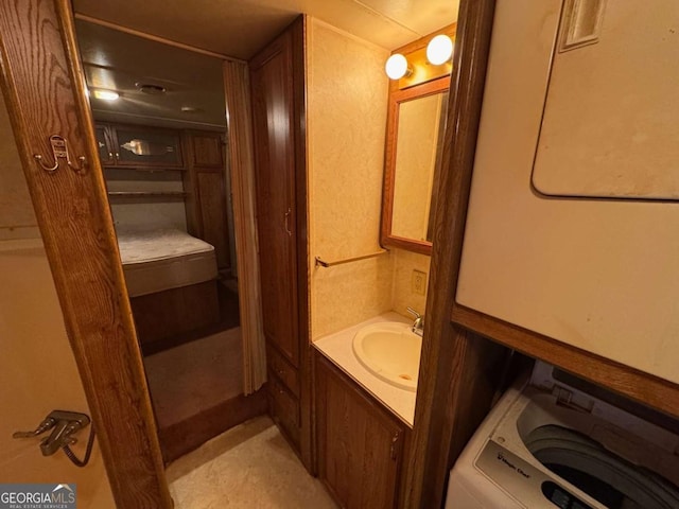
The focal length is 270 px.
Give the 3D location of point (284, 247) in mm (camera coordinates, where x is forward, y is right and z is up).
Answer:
(1425, -285, 36)

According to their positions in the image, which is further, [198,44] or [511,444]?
[198,44]

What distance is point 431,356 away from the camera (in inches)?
27.6

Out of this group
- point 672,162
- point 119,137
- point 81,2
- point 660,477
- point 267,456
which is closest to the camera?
point 672,162

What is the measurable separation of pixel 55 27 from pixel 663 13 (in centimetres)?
110

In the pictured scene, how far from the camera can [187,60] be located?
160 cm

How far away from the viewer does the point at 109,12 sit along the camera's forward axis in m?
1.07

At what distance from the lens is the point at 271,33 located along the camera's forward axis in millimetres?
1211

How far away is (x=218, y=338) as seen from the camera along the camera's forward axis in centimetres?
278

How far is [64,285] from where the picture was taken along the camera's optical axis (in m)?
0.69

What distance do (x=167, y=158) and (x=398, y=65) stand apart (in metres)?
3.85

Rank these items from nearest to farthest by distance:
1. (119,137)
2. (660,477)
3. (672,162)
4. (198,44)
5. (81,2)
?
(672,162)
(660,477)
(81,2)
(198,44)
(119,137)

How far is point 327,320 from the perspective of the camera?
4.65 feet

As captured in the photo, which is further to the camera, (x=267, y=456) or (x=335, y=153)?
(x=267, y=456)

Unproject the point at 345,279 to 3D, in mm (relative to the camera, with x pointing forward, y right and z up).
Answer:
(1455, 31, -133)

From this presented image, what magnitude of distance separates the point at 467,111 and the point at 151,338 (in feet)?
10.3

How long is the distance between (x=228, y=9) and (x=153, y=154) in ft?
11.5

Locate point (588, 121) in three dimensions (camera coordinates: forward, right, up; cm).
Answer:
(44, 40, 21)

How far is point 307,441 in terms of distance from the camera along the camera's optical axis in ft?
5.09

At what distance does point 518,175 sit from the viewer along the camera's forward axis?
1.70 feet

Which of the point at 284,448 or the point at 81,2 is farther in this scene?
the point at 284,448

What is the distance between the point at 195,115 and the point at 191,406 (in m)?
2.93

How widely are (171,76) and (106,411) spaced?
2031mm
